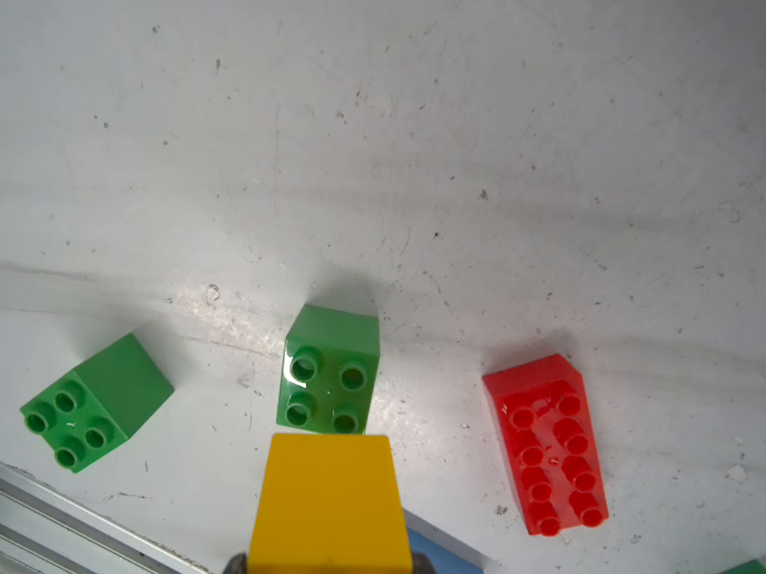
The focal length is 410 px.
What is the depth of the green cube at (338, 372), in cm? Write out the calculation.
Real span ≈ 3.0 cm
Edge pixels: (284, 363), (374, 379)
Span in pixels = √((374 - 284)² + (379 - 363)²) = 91 px
Depth = focal length × real span / span in pixels = 410 × 3.0 / 91 = 13.5 cm
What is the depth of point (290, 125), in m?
0.15
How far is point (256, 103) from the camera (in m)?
0.15
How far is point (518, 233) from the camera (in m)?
0.15
